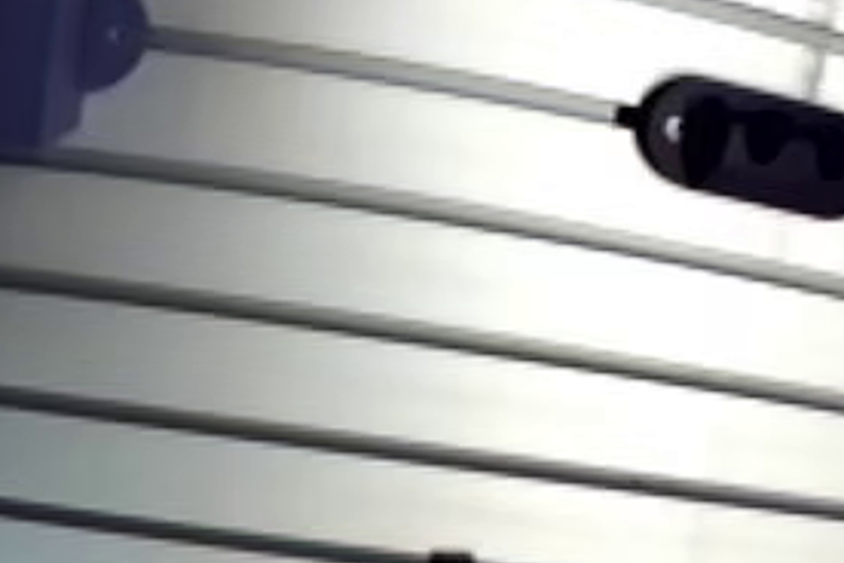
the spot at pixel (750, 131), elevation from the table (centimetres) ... 3
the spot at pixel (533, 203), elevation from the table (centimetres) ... 0
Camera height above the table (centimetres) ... 45
